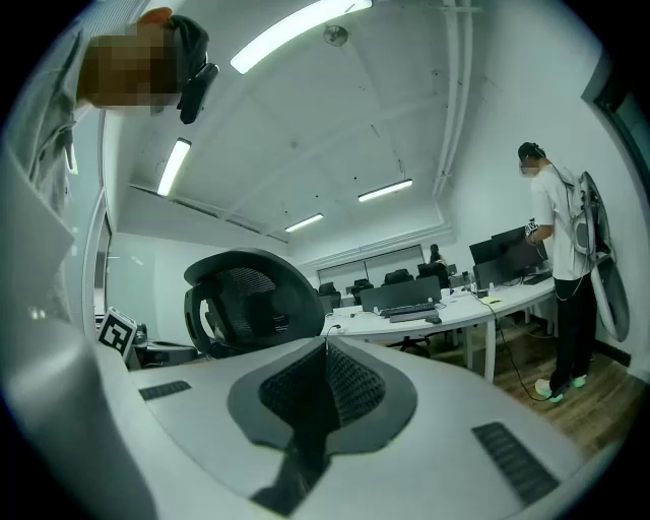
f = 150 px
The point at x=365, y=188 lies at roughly 147.6 in from the camera.
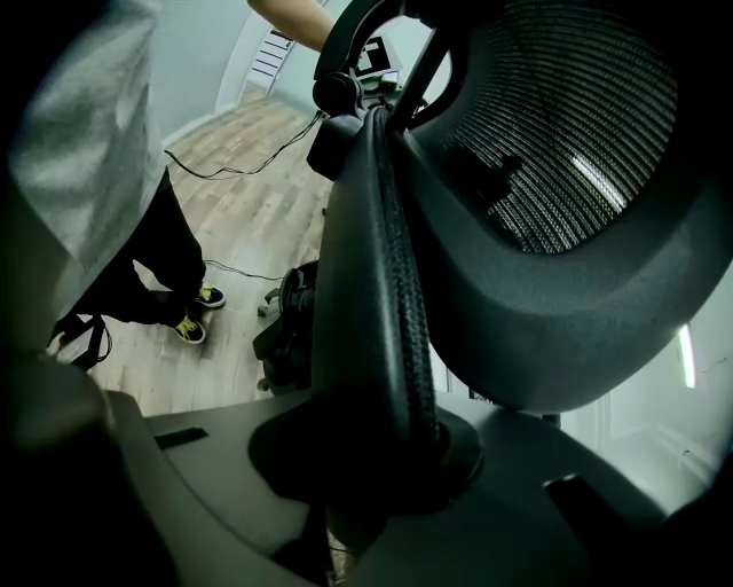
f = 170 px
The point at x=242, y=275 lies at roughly 34.3 in from the camera.
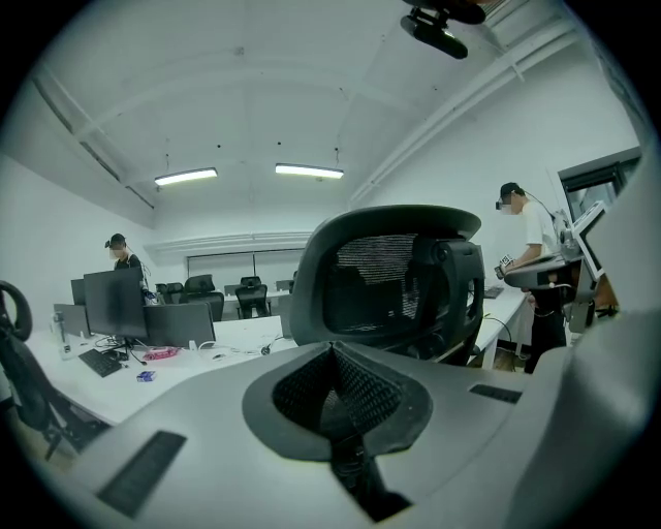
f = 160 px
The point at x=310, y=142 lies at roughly 94.2 in from the camera.
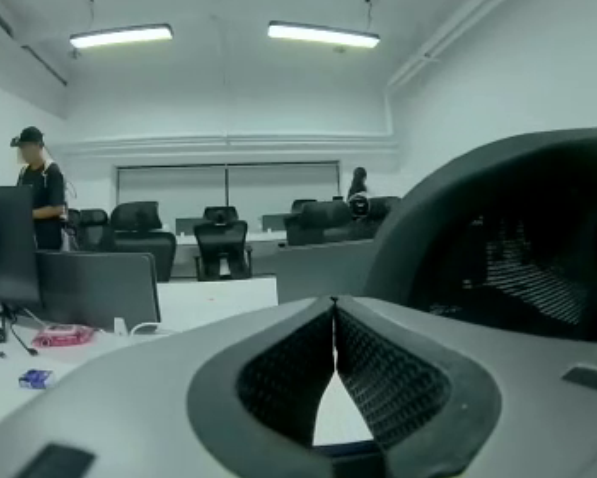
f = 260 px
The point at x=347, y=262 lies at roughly 32.3 in from the camera.
